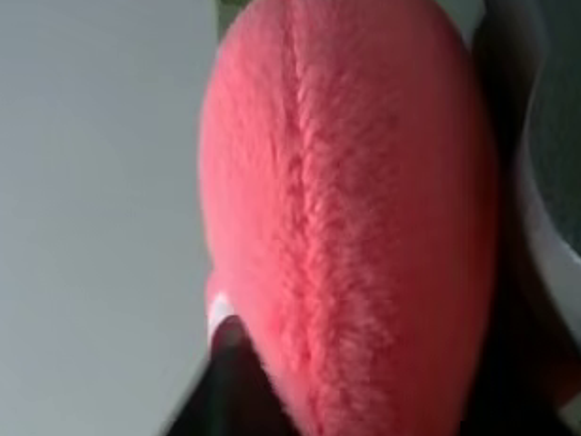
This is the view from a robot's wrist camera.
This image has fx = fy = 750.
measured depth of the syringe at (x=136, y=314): no syringe visible
